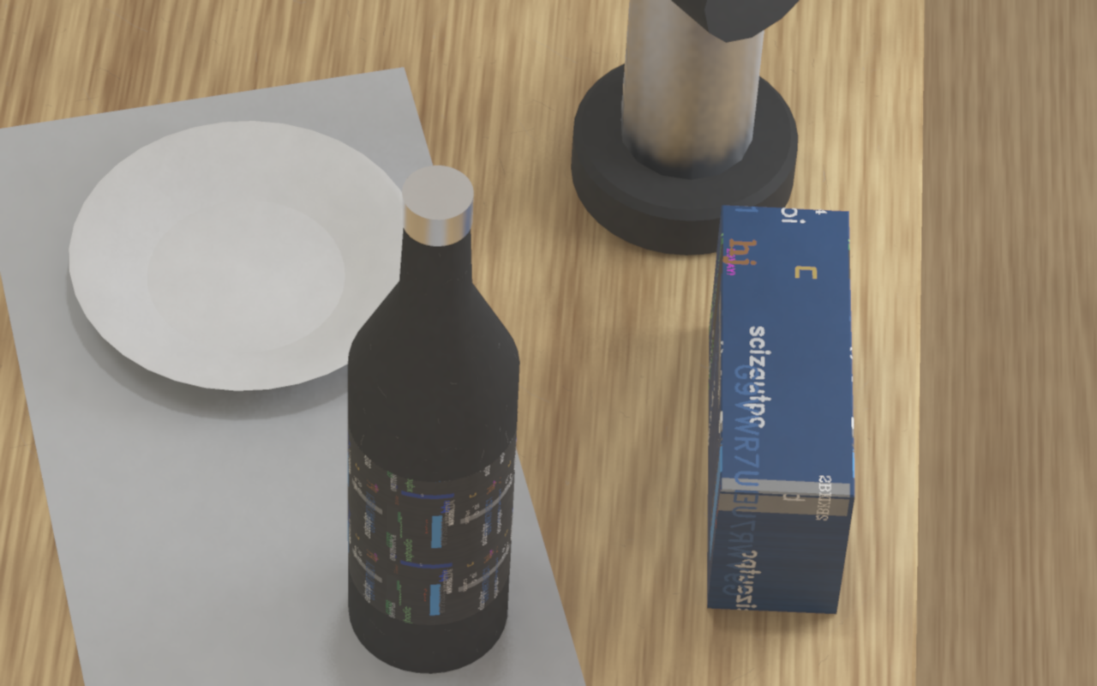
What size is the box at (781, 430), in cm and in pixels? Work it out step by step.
Physical size ≈ 19.6 cm
Endpoints: (780, 610), (783, 208)
Size in pixels = √((783 − 780)² + (610 − 208)²) = 402 px
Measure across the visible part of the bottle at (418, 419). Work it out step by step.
Physical size ≈ 7.5 cm
Endpoints: (347, 419), (517, 419)
Size in pixels = 517 − 347 = 170 px
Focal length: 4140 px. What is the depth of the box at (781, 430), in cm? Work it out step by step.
Distance from the camera = focal length × physical size ÷ size in pixels = 4140 × 19.6 ÷ 402 = 201.9 cm
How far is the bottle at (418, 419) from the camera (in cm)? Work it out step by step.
Distance from the camera = focal length × physical size ÷ size in pixels = 4140 × 7.5 ÷ 170 = 182.6 cm
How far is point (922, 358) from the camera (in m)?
2.88
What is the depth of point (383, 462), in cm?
182.7
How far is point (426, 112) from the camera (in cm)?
216.6
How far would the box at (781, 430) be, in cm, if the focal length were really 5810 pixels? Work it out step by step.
Distance from the camera = focal length × physical size ÷ size in pixels = 5810 × 19.6 ÷ 402 = 283.3 cm
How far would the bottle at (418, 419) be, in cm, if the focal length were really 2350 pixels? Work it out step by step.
Distance from the camera = focal length × physical size ÷ size in pixels = 2350 × 7.5 ÷ 170 = 103.7 cm
